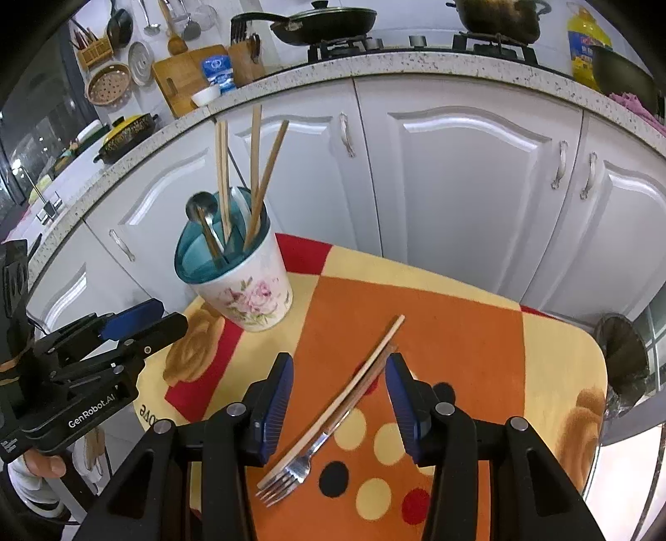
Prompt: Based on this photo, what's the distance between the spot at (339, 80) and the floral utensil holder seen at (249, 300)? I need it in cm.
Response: Around 45.6 centimetres.

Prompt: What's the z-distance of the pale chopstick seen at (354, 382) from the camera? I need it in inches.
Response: Roughly 9.5 inches from the viewpoint.

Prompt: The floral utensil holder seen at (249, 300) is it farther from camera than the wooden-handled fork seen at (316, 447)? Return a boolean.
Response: True

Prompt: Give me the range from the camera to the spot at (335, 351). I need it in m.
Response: Approximately 0.274 metres.

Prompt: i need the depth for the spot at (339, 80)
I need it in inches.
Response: Close to 14.7 inches.

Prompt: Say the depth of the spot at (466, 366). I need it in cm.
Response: About 22.8 centimetres.

